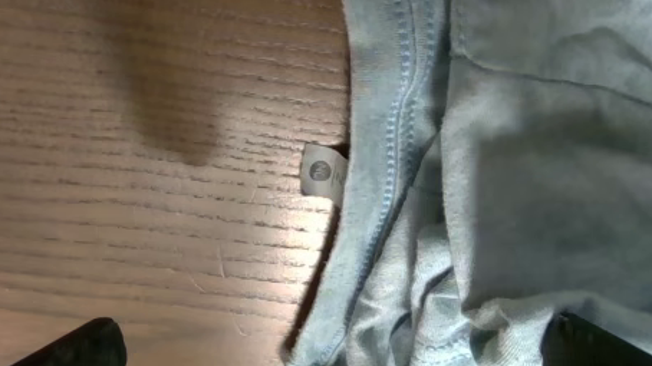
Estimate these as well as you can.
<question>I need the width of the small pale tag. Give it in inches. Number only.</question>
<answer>0.5</answer>
